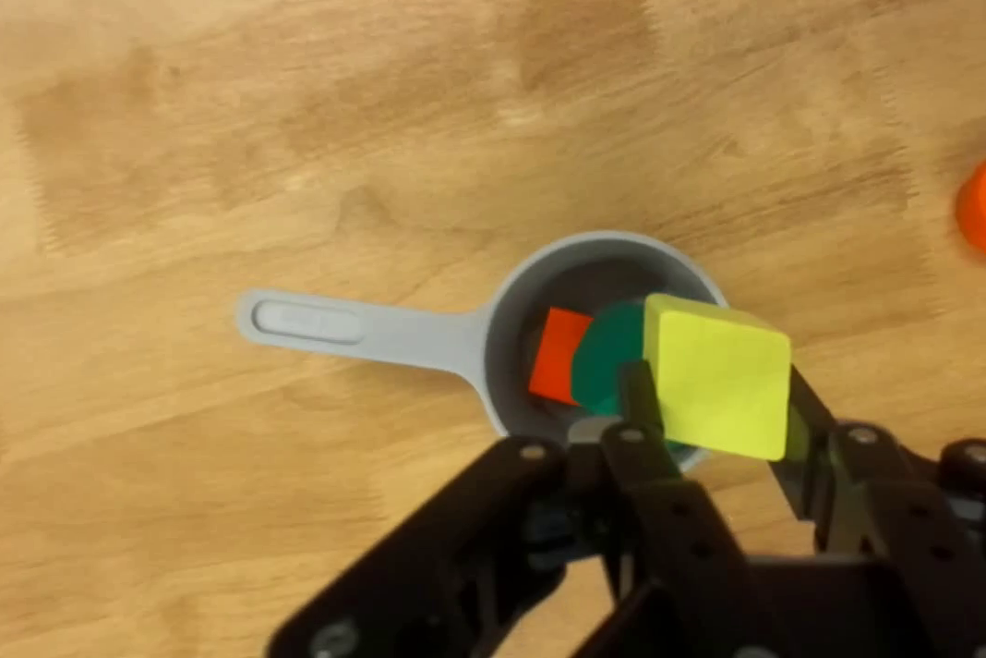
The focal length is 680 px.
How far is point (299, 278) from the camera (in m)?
0.29
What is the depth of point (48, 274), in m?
0.29
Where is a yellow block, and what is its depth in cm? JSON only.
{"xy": [724, 375], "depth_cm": 14.6}
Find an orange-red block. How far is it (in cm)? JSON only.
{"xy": [559, 354], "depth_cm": 24.3}
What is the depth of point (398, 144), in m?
0.28
